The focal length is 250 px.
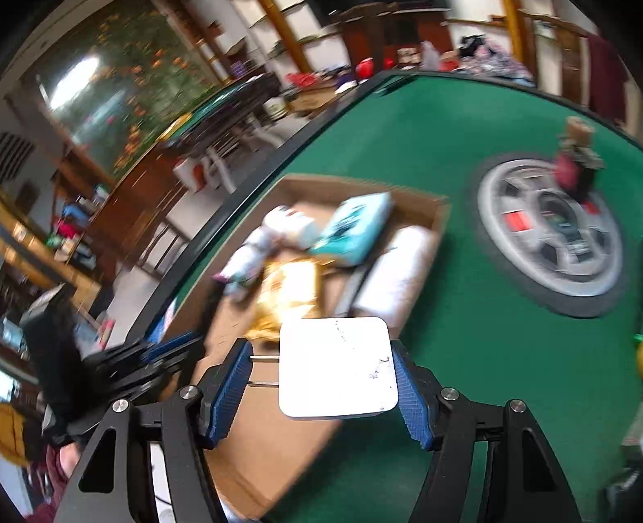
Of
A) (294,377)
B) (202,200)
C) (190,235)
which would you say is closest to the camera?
(294,377)

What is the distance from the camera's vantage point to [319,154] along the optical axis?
1.219 feet

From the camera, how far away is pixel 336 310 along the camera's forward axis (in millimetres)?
198

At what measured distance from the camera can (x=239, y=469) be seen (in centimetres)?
15.2

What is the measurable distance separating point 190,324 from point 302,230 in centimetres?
16.4

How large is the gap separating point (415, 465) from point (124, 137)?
3.069 m

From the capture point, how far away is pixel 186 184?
7.643 feet

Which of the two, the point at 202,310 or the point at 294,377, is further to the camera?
the point at 202,310

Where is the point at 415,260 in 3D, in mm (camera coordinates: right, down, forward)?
(70, -2, 176)

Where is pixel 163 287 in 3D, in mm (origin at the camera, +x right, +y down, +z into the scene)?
(-245, 38, 333)

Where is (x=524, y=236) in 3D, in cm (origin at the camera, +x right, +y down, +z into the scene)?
(19.2, -2.8, 17.8)

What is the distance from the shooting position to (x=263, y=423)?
173 millimetres

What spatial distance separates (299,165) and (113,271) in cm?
307.7

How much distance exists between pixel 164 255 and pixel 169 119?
1.624m

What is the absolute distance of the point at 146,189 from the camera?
6.908 ft

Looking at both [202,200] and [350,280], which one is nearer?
[350,280]

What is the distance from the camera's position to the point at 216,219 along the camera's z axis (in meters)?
0.371

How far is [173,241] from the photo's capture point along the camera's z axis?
1855 mm

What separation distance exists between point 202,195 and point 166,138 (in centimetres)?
81.5

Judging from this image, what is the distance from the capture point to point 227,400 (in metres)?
0.072

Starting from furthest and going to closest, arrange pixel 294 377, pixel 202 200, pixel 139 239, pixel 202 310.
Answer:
1. pixel 202 200
2. pixel 139 239
3. pixel 202 310
4. pixel 294 377

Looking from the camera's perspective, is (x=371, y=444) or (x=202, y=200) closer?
(x=371, y=444)

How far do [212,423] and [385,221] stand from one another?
0.679ft
